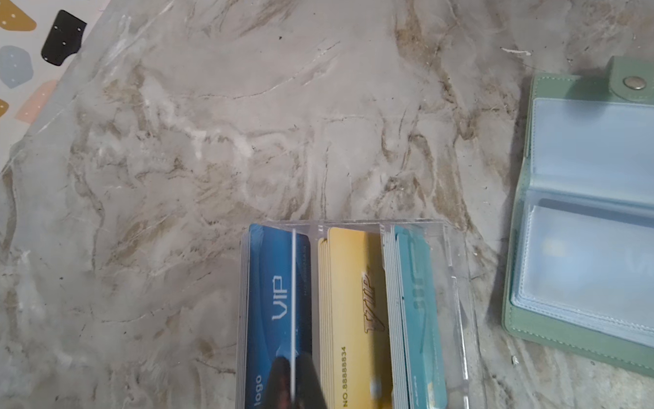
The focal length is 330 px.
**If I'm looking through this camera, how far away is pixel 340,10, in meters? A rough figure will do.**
0.28 m from the camera.

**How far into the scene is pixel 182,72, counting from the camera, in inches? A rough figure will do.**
It's about 11 in away.

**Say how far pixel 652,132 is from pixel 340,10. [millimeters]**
I get 220 mm.

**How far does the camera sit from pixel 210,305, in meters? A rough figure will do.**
Depth: 0.24 m.

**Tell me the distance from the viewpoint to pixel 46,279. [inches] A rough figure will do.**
Maybe 11 in.

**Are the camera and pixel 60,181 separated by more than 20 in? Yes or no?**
no

